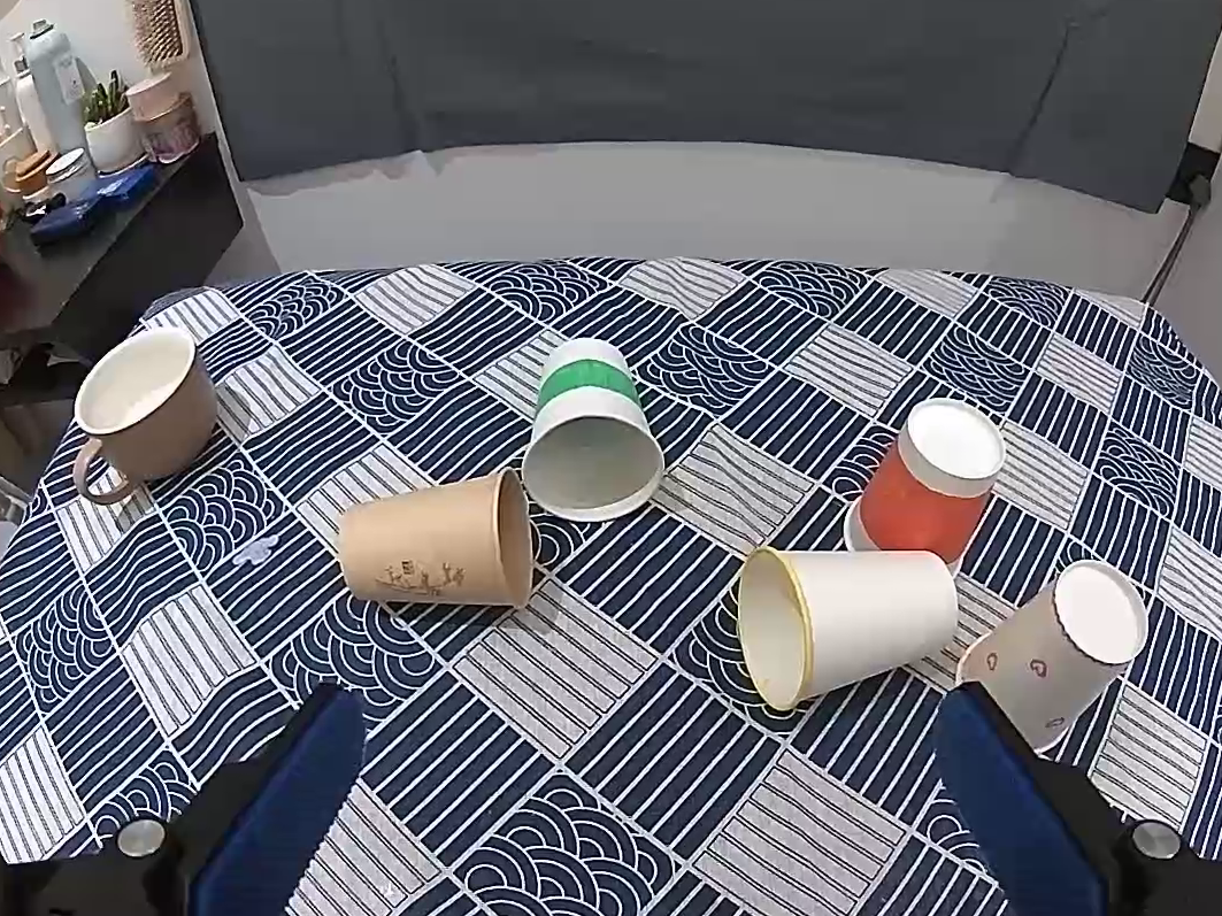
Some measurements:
Query: Looking at the picture, what's the actual width of the brown paper cup located at (439, 545)? A rough figure will do.
Result: roughly 0.05 m
Query: need distance the brown paper cup located at (439, 545) to the tan mug located at (171, 421)
A rough figure will do.
Result: roughly 0.22 m
